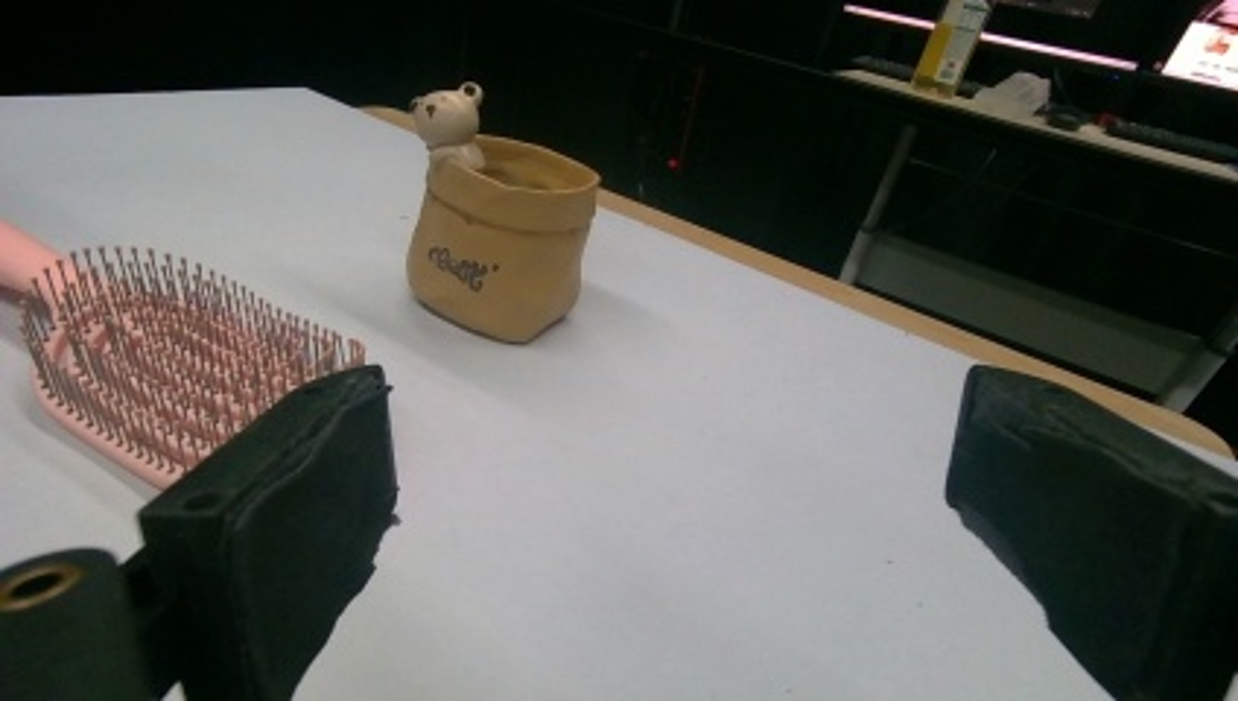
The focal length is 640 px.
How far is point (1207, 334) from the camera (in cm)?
136.3
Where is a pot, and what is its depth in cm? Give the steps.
Pixel: (497, 243)
Edges: (420, 210), (589, 216)
Apparent span = √((589 - 420)² + (216 - 210)²) = 169 px
Actual span ≈ 7.7 cm
Distance from the camera = focal length × actual span / apparent span = 640 × 7.7 / 169 = 29.2 cm
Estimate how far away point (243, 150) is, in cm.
45.1
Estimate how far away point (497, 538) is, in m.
0.205
